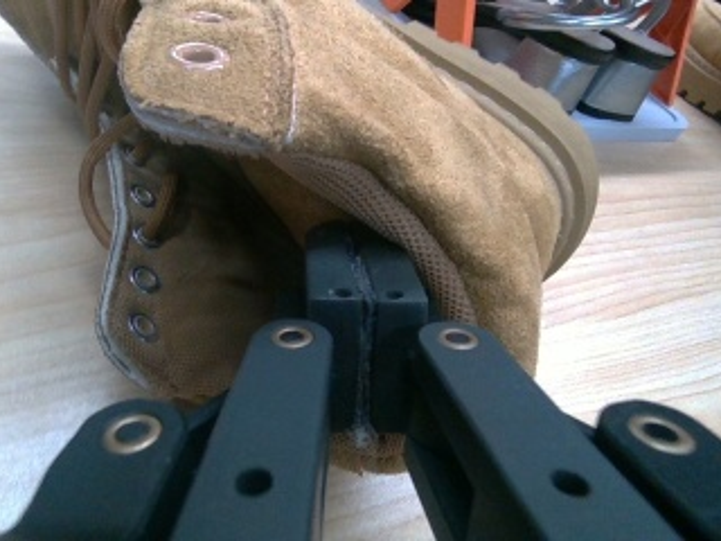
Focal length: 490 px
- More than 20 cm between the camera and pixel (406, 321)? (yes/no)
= no
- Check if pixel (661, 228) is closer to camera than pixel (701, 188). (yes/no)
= yes
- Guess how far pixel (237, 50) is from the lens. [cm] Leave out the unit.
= 8.5
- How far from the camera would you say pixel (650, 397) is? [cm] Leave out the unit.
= 23.0
